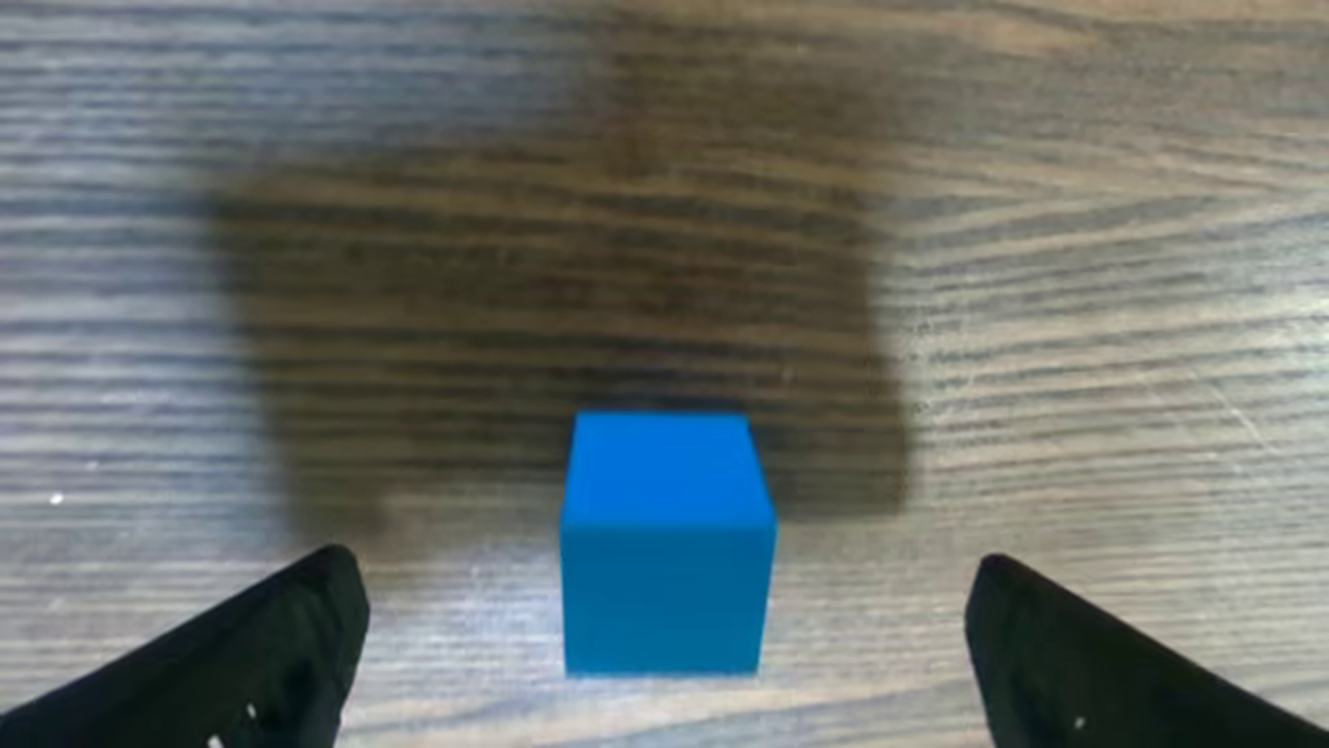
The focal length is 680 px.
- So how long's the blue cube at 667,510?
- Approximately 3.5 centimetres
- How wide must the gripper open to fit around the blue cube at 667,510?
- Approximately 2.5 centimetres
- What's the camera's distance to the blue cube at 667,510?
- Approximately 8.1 centimetres
